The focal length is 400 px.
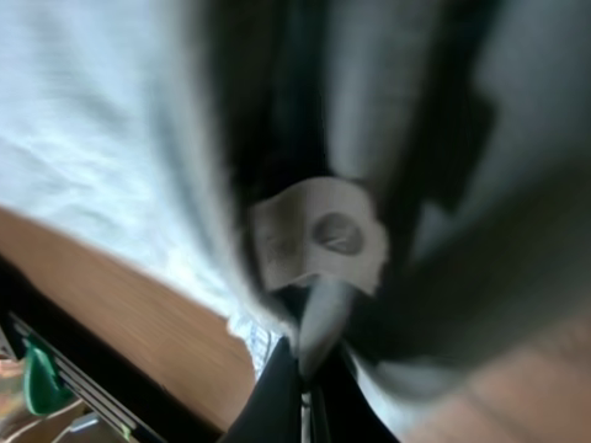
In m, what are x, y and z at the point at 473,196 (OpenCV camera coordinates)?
(0.037, -0.005, 0.082)

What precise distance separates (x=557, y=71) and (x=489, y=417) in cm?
9.3

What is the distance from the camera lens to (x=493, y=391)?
0.105 metres

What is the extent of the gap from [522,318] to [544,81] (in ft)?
0.173

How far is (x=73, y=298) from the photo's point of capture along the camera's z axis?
251 millimetres

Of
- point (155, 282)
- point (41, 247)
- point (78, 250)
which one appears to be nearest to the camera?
point (155, 282)

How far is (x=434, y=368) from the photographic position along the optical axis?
112 mm

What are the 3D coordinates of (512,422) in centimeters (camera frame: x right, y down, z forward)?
(5.9, 5.5, 10.7)

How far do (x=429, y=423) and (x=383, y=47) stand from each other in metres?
0.113

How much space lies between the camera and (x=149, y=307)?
196 mm

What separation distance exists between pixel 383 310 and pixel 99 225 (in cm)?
12.4

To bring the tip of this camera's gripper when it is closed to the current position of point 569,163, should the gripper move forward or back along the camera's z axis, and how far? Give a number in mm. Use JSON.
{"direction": "back", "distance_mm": 25}

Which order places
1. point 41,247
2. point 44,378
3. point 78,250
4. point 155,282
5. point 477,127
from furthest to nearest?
1. point 44,378
2. point 41,247
3. point 78,250
4. point 155,282
5. point 477,127

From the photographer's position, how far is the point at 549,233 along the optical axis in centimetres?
7.8

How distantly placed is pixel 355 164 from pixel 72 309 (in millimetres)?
247

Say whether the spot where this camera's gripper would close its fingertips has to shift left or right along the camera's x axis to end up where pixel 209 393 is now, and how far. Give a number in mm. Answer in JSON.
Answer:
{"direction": "left", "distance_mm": 46}

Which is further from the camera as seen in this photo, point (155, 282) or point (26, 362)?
point (26, 362)

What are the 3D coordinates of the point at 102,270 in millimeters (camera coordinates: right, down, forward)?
(-98, 25, 205)

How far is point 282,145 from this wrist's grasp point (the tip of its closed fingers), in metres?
0.053

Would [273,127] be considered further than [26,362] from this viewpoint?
No

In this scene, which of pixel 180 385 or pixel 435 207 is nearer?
pixel 435 207

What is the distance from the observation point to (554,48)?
0.062 metres

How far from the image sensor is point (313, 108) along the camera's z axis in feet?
0.286

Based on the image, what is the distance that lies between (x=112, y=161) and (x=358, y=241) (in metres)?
0.095

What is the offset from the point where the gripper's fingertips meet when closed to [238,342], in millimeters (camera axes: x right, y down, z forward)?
(-25, 16, 71)

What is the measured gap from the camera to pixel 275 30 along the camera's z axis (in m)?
0.082

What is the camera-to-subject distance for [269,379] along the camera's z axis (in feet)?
0.231
